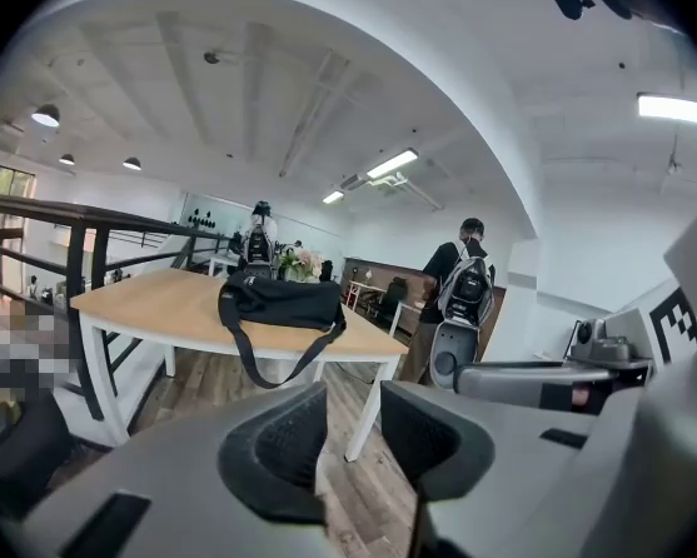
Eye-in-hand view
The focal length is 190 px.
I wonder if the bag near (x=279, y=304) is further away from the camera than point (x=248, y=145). No.
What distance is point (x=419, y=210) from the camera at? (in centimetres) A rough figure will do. 398
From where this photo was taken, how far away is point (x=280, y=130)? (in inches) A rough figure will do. 132
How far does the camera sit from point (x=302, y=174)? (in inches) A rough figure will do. 209
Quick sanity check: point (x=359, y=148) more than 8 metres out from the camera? No.
